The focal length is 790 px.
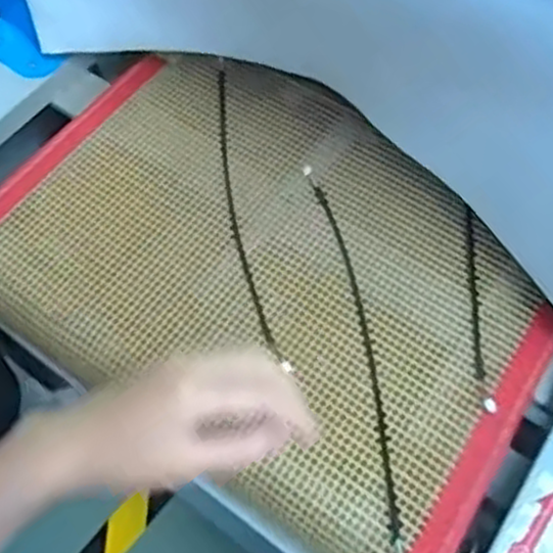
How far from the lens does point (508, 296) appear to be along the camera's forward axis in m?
0.543

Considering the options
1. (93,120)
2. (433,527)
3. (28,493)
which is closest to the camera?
(28,493)

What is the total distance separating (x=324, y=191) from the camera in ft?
1.908

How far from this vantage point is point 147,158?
59.1 centimetres

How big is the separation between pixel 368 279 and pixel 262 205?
0.308 ft

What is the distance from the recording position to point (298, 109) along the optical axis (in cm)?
62.0

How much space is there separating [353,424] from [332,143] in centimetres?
21.4

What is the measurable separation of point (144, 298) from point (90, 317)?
0.039 m

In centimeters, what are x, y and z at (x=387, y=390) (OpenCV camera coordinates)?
(6.9, 6.9, 51.1)

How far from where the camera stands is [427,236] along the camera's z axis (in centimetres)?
56.8

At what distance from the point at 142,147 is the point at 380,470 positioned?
0.286 m

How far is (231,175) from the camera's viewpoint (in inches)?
23.17

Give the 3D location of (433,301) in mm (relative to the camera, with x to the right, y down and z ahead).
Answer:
(105, 15, 542)

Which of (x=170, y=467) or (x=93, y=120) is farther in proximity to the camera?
(x=93, y=120)

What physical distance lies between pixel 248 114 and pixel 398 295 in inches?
7.41

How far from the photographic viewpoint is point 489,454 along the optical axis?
1.594 ft

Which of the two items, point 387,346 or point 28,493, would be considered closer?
point 28,493

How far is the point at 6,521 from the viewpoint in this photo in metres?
0.400

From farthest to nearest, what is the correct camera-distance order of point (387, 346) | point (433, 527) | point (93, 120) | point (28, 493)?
point (93, 120)
point (387, 346)
point (433, 527)
point (28, 493)

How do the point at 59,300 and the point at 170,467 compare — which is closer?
the point at 170,467

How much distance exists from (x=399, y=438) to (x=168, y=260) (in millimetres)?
196

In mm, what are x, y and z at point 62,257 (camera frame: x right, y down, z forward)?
(-151, -15, 562)

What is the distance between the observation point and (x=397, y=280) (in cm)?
55.0
